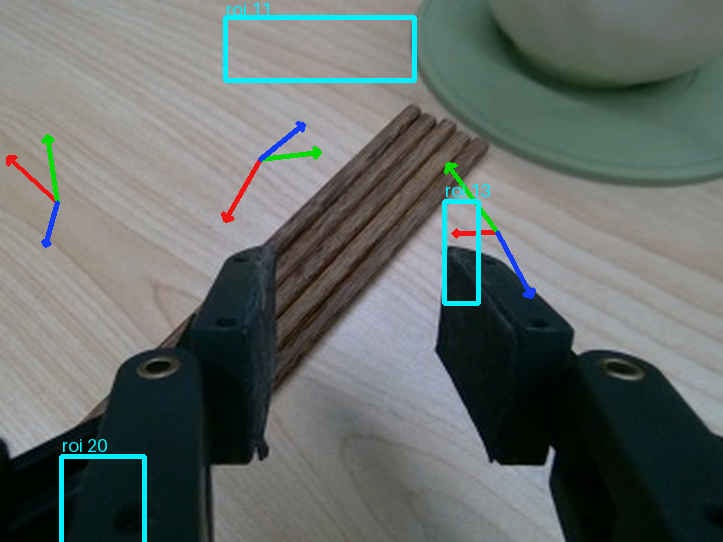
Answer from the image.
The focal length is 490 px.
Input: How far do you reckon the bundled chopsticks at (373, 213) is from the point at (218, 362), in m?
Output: 0.103
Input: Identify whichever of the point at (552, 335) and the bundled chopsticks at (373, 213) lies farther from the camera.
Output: bundled chopsticks at (373, 213)
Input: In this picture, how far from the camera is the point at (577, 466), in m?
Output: 0.072
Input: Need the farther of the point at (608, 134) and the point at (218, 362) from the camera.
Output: point at (608, 134)
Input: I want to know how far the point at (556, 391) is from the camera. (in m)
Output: 0.078
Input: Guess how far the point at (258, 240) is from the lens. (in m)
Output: 0.165
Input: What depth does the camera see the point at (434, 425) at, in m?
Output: 0.136
